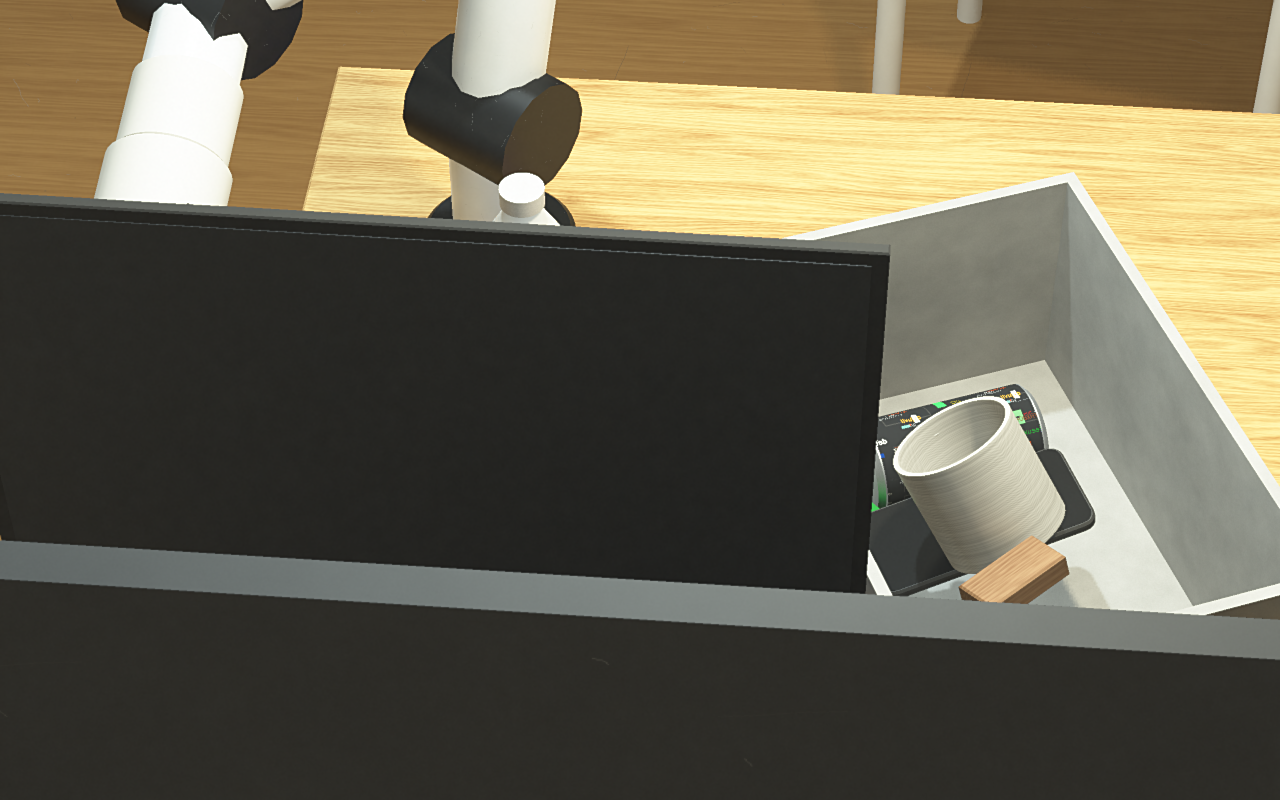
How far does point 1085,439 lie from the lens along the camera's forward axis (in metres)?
2.010

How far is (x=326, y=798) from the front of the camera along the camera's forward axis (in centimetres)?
123.1

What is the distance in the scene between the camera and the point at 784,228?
2.169m

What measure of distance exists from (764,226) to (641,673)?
3.441ft

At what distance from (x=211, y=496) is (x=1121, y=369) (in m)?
0.629

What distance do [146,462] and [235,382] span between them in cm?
9.0

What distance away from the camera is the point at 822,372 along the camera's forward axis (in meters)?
1.542

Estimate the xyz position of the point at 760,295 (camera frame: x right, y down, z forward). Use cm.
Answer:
(6.2, -5.4, 150.6)

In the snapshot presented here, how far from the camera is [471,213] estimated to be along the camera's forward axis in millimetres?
2070

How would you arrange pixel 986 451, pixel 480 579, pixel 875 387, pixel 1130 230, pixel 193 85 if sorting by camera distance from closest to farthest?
pixel 480 579
pixel 875 387
pixel 986 451
pixel 193 85
pixel 1130 230

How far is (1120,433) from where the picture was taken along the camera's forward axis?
1957 mm

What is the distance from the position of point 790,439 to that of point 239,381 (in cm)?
30.2

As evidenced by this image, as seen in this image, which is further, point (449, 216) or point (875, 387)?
point (449, 216)

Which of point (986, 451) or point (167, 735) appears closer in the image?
point (167, 735)

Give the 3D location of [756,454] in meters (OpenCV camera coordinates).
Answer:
(0.064, 0.030, 1.591)

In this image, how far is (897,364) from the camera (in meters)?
2.018

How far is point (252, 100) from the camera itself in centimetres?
325.1

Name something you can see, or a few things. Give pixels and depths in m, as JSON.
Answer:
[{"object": "block", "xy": [1017, 575], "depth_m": 1.747}]
